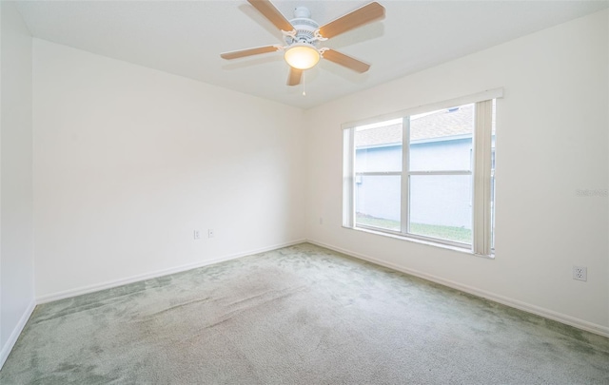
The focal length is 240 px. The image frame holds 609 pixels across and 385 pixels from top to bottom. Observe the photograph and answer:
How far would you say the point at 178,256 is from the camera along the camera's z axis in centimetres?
321

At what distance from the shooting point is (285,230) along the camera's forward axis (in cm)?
443

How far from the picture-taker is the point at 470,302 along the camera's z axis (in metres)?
2.40

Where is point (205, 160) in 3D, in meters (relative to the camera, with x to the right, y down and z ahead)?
(-1.40, -0.46, 3.42)

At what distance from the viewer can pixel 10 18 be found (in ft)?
6.11

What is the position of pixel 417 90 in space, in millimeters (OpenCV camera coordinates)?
(1413, -1275, 3041)

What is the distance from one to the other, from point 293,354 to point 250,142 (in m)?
3.04

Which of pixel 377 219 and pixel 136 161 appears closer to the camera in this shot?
pixel 136 161

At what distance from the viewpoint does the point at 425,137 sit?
3.10 m

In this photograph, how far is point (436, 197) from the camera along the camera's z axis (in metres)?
3.06

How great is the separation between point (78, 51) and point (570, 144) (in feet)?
15.6

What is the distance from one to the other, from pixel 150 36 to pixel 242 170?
1950mm

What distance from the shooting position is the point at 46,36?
231 centimetres

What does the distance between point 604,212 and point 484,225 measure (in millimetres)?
813

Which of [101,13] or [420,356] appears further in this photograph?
[101,13]

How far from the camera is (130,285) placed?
2.78 m

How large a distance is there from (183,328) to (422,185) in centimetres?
306

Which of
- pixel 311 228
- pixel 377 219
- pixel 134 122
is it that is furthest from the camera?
pixel 311 228

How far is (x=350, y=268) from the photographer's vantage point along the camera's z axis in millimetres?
3312

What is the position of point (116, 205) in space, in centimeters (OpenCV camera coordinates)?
(-214, 15, 277)

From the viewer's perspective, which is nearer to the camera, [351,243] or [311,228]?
[351,243]

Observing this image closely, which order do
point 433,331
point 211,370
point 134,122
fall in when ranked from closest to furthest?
point 211,370 → point 433,331 → point 134,122

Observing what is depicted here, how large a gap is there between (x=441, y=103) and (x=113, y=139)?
12.4 feet
